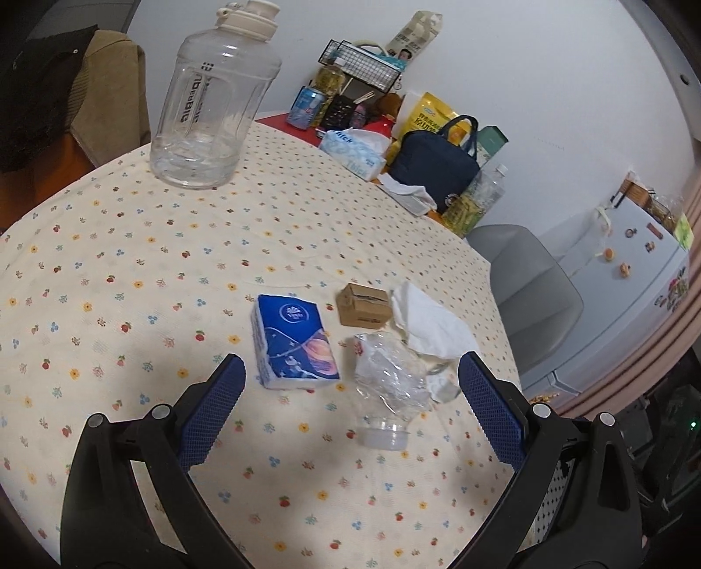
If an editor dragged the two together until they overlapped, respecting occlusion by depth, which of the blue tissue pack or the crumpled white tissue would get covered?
the crumpled white tissue
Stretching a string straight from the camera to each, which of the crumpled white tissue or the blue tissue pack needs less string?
the blue tissue pack
